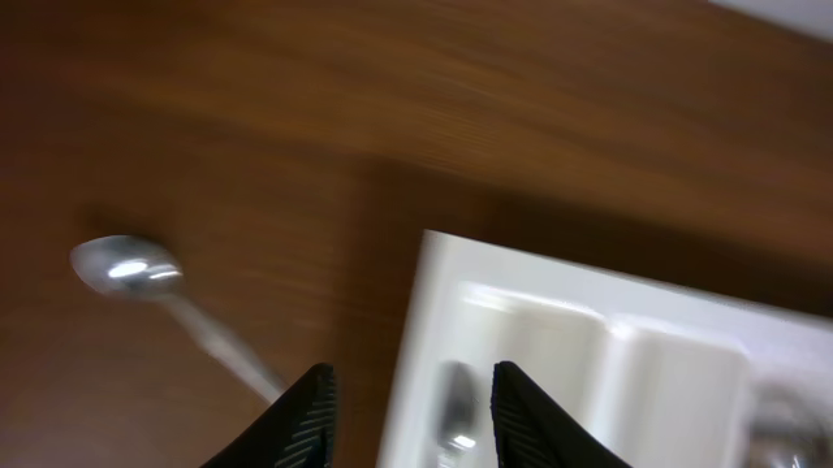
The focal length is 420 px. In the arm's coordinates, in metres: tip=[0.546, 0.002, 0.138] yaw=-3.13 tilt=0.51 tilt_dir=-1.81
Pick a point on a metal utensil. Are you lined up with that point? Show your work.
Metal utensil: at (125, 267)
Where the gripper would land: (381, 303)
Offset right in the image: about -0.130 m
Offset up in the image: about 0.021 m
Image right, in the arm's axes = (cos(yaw), sin(yaw)) = (cos(-3.13), sin(-3.13)) = (-1.000, -0.012)
Image up, in the arm's axes = (-sin(yaw), cos(yaw)) = (0.012, -1.000)
Move = offset right * image right + offset up * image up = -0.130 * (-1.000, -0.012) + 0.021 * (0.012, -1.000) = (0.130, -0.019) m
New position = tip + move = (0.546, 0.002) + (0.130, -0.019) = (0.676, -0.017) m
Distance to move = sqrt(0.130^2 + (-0.019)^2) = 0.131 m
Lined up (within 0.02 m)? 0.131 >= 0.02, so no
